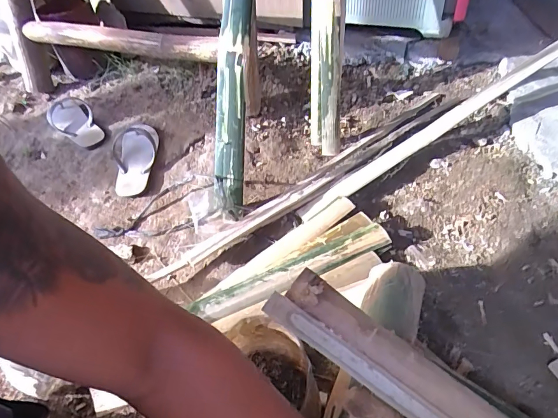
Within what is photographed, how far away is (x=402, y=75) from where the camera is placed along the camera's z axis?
1298 mm

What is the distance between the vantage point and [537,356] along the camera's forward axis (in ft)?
1.964

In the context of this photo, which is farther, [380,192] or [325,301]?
[380,192]

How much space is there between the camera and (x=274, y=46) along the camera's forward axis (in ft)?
4.598

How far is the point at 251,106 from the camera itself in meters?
1.042

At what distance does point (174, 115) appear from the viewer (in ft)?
3.746

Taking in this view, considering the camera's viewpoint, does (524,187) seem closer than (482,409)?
No

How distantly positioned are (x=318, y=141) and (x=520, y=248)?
502mm

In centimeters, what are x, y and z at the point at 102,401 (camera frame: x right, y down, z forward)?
(-26.0, 28.5, 57.6)

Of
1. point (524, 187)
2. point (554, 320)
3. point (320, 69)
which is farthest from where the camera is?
point (320, 69)

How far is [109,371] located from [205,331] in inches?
3.03

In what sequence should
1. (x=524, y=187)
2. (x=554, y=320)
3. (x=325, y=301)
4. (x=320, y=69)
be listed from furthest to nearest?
1. (x=320, y=69)
2. (x=524, y=187)
3. (x=554, y=320)
4. (x=325, y=301)

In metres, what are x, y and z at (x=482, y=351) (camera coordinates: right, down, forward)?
(0.321, 0.224, 0.614)

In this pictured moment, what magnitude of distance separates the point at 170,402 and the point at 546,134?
1.042 metres

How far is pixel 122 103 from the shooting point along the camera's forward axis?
1.199m

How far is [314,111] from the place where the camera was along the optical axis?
97.3 centimetres

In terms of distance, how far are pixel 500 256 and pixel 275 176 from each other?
1.615ft

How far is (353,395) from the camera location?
18.87 inches

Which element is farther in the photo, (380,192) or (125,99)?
(125,99)

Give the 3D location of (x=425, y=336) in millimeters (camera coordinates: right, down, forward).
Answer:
(242, 212, 646)

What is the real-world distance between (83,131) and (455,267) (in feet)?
3.231

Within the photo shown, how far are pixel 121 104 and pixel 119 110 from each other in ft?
0.093

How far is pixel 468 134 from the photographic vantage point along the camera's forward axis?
1.025 meters
